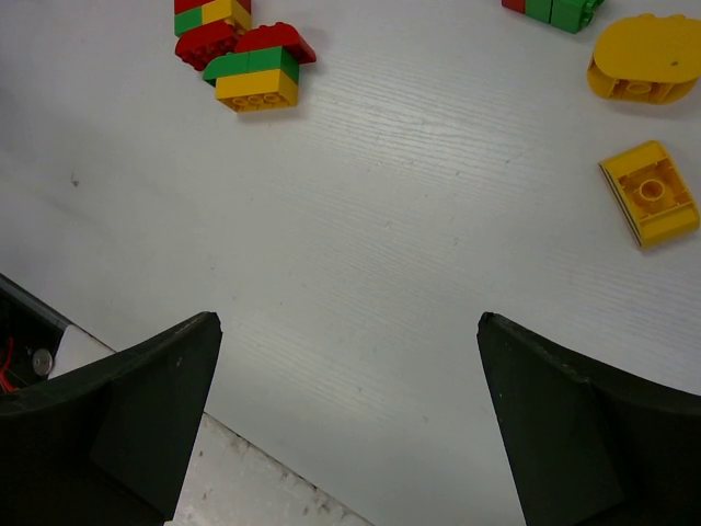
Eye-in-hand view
**Question:** Which of left or right would make the claim 'the yellow lego seen at (653, 196) isn't on the gripper's ___' a lie, judging by the camera view? Answer in JSON.
**Answer:** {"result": "right"}

**Question:** In a mirror-image copy of this photo, is the yellow lego seen at (653, 196) to the right or left of the yellow brick seen at (264, 90)? Answer in JSON.
**Answer:** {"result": "left"}

**Question:** If the items were numbered upward starting from the bottom of the picture, which of the yellow lego seen at (653, 196) or the yellow brick seen at (264, 90) gets the larger number? Answer in JSON.
**Answer:** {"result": "the yellow brick"}

